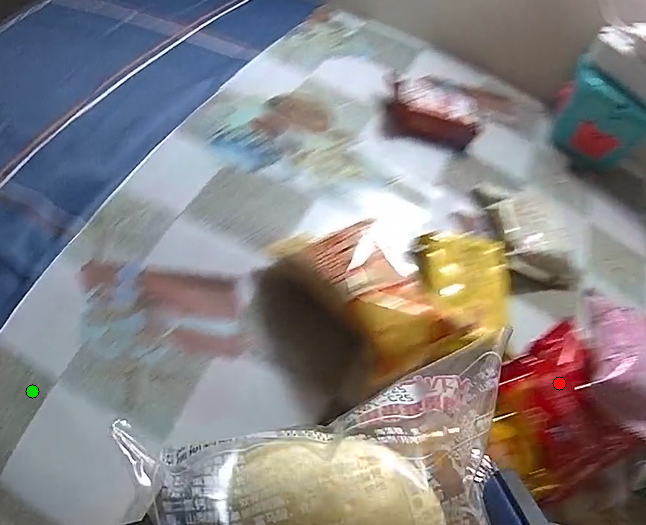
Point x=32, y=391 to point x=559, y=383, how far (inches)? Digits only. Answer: 10.8
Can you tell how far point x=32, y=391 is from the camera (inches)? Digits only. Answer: 8.5
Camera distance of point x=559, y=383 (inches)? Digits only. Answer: 9.5
